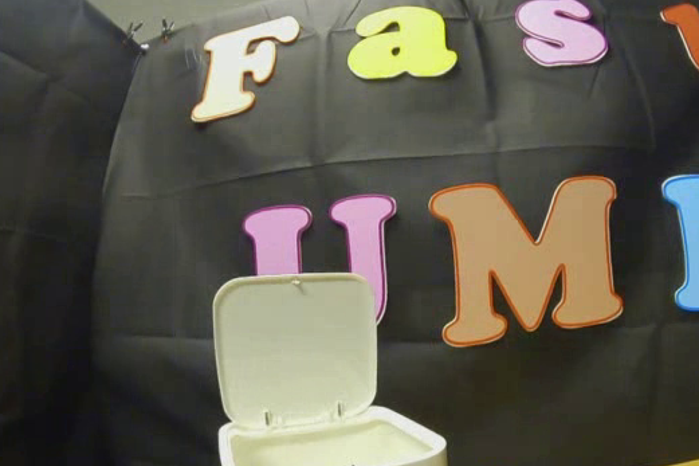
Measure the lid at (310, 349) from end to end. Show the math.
Physical span ~ 18.9 cm
Edge pixels: (215, 354), (376, 346)
Span in pixels = sqrt((376 - 215)**2 + (354 - 346)**2) = 161 px
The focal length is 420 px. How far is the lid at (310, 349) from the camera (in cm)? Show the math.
Depth = focal length * physical span / span in pixels = 420 * 18.9 / 161 = 49.3 cm
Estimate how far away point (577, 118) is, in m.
0.649
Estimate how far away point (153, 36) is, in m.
0.966
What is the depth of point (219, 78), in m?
0.872
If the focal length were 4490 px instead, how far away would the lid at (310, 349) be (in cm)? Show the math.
Depth = focal length * physical span / span in pixels = 4490 * 18.9 / 161 = 527.1 cm
